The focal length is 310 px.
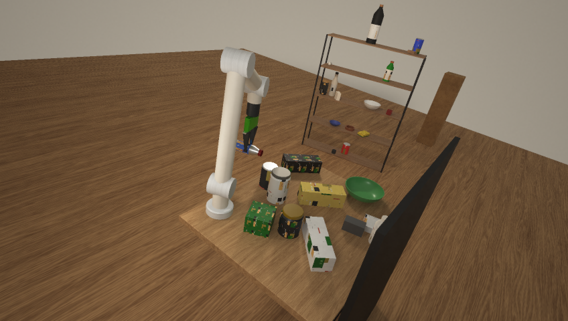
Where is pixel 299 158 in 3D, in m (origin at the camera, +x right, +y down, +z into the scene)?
(0.076, -0.012, 1.568)

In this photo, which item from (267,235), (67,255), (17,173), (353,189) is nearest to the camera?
(267,235)

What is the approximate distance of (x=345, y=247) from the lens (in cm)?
117.0

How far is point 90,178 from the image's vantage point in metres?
2.251

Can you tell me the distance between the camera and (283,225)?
1.127 metres

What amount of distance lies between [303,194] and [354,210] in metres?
0.247

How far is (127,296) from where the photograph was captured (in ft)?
5.021

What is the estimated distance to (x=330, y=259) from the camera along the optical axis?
101.9 centimetres

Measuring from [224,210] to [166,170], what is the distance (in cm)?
150.3

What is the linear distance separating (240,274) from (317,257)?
0.889 metres

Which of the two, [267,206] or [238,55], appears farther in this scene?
[267,206]

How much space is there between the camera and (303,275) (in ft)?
3.345

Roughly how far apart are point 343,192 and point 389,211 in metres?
0.249

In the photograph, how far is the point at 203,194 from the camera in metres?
2.311

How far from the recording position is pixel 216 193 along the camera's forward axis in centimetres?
113.4

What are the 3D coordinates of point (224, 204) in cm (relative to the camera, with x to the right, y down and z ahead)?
(-22.4, 16.5, 117.4)

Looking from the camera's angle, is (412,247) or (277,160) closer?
(412,247)
